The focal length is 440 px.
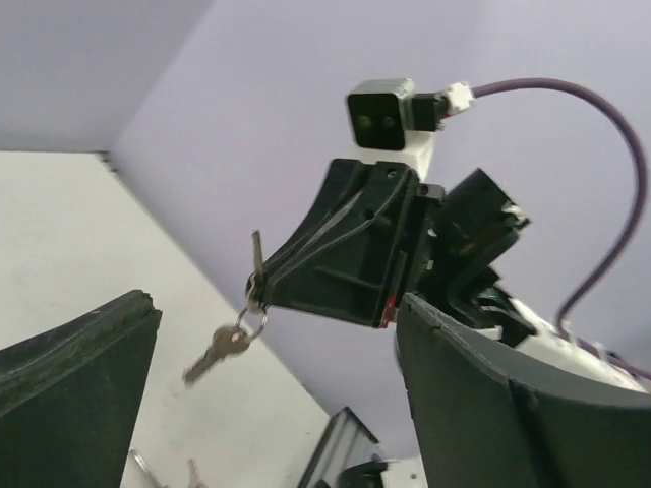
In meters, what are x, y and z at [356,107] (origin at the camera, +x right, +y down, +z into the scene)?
(0.020, -0.092, 0.300)

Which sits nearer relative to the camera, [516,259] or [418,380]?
[418,380]

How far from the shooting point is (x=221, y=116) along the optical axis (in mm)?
858

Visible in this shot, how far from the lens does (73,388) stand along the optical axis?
3.49 inches

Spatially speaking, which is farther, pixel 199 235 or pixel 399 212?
pixel 199 235

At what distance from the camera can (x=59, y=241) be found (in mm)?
626

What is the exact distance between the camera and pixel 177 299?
28.99 inches

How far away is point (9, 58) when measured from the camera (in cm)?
58.4

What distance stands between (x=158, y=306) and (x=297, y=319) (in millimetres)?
290

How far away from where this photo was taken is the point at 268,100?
0.831m

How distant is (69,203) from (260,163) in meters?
0.349

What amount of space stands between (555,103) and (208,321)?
67.9 cm

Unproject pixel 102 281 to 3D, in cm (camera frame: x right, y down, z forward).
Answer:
(-33.7, 5.6, 63.5)

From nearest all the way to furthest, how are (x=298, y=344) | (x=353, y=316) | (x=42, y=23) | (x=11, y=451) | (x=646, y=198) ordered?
(x=11, y=451), (x=353, y=316), (x=42, y=23), (x=646, y=198), (x=298, y=344)

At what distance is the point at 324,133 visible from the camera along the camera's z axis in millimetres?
816

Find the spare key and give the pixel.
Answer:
(214, 351)

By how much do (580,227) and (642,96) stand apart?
0.704 feet

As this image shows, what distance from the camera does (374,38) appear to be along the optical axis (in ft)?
2.539
